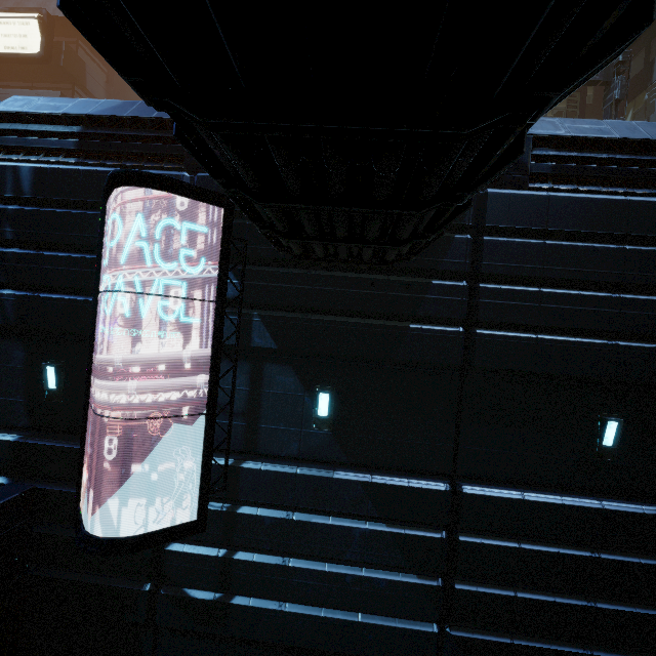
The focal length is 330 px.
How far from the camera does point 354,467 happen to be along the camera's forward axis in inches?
276

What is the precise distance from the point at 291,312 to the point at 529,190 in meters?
5.76

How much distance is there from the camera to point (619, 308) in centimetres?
636

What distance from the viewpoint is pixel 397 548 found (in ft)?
21.6

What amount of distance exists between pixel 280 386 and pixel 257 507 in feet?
8.38

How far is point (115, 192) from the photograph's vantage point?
6066 mm

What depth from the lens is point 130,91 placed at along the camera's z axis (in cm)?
2533

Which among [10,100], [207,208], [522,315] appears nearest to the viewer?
[522,315]

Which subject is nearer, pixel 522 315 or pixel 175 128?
pixel 175 128

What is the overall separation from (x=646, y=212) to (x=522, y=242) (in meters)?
2.38

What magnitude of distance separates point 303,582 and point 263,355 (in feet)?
15.5

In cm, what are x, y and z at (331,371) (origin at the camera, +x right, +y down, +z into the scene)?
(8, 92, 692)

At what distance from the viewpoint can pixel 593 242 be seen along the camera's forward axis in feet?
21.7

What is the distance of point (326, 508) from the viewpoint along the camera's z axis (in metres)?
6.68

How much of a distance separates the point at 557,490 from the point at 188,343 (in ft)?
27.1

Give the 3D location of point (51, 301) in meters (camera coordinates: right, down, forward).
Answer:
(-5.99, -0.57, 7.12)

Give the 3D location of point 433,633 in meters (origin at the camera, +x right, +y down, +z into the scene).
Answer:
(2.09, 6.08, 6.52)

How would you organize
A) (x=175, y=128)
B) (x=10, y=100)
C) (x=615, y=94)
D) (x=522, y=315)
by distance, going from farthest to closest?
(x=615, y=94) → (x=10, y=100) → (x=522, y=315) → (x=175, y=128)

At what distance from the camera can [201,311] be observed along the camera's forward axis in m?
6.90

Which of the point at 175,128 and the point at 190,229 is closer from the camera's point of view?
the point at 175,128

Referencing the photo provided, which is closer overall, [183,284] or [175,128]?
[175,128]

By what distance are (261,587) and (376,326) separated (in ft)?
19.3

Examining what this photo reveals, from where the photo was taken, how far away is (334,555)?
6664mm
